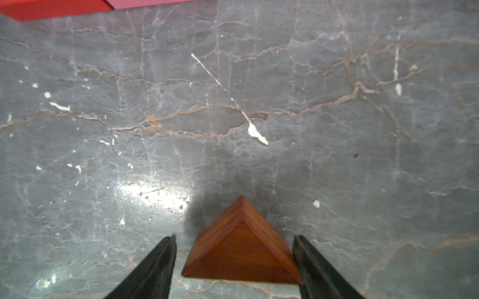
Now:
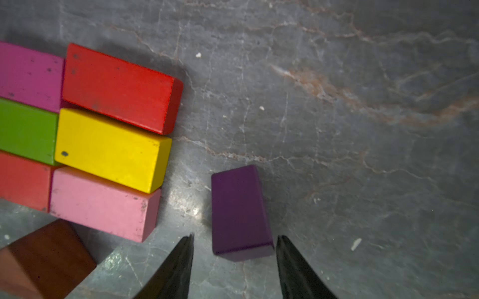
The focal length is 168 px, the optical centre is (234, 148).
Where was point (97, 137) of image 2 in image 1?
out of view
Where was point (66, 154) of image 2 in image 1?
out of view
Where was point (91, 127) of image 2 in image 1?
out of view
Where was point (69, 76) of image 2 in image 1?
out of view
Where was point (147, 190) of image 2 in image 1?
out of view
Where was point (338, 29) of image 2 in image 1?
out of view
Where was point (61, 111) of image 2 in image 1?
out of view
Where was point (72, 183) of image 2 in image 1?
out of view
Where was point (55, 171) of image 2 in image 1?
out of view
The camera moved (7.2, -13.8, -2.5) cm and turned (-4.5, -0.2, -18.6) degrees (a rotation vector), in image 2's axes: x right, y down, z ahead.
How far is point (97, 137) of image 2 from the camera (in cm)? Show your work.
Match in image 1: out of view, so can't triangulate
Depth by eye ≈ 9.3 cm
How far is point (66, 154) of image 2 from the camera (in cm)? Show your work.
Match in image 1: out of view, so can't triangulate
Depth by eye ≈ 9.7 cm
